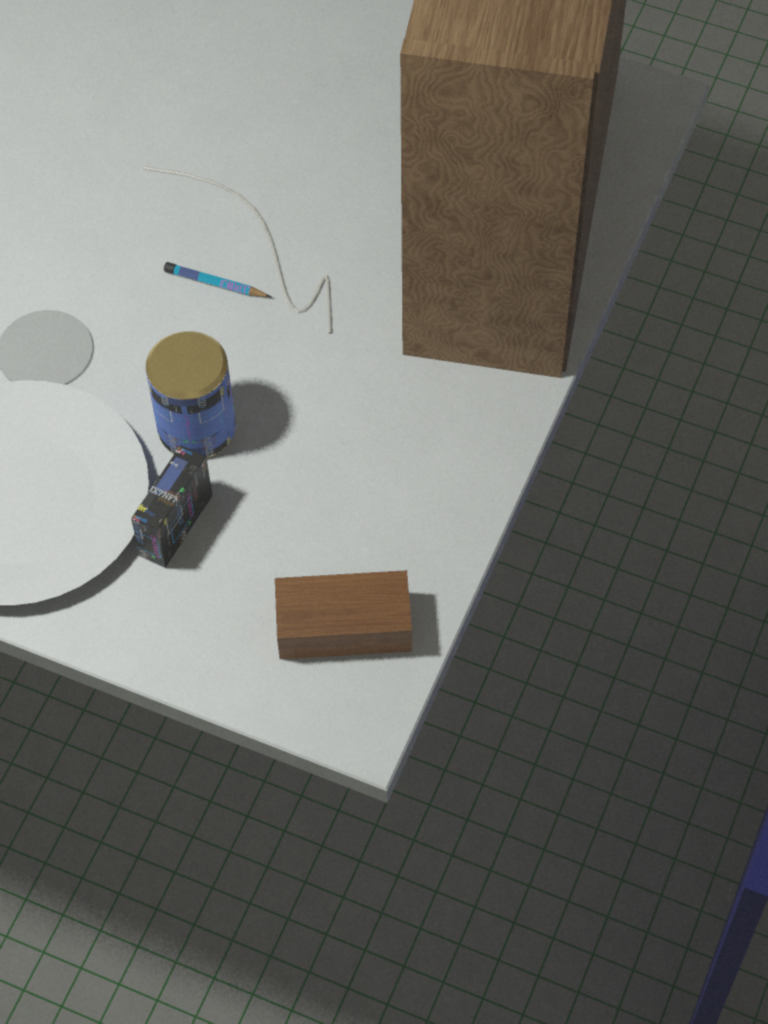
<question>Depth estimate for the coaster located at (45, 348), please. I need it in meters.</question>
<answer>roughly 2.04 meters</answer>
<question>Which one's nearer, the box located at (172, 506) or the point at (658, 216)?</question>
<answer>the box located at (172, 506)</answer>
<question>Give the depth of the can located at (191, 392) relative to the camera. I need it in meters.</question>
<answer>roughly 1.89 meters</answer>
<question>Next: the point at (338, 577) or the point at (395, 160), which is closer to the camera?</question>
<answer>the point at (338, 577)</answer>
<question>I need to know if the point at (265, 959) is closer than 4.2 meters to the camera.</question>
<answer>yep</answer>
